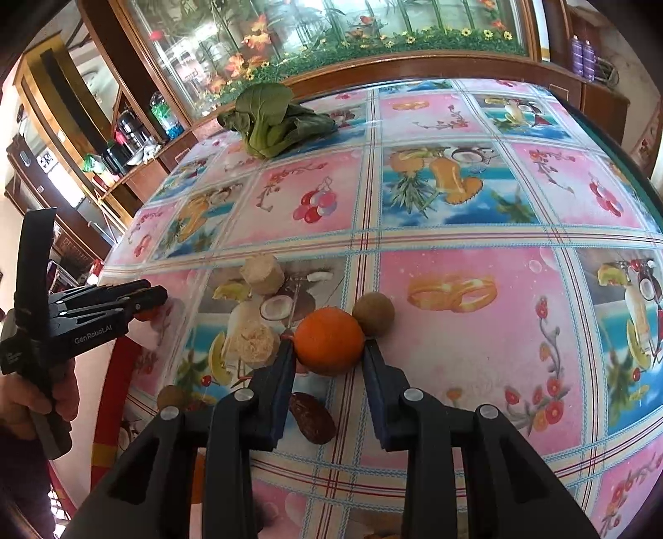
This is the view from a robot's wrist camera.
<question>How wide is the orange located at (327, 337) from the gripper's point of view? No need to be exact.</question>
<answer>about 30 mm</answer>
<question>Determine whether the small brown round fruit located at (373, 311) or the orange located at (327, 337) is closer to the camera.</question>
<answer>the orange</answer>
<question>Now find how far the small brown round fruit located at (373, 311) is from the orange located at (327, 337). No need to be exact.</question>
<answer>about 32 mm</answer>
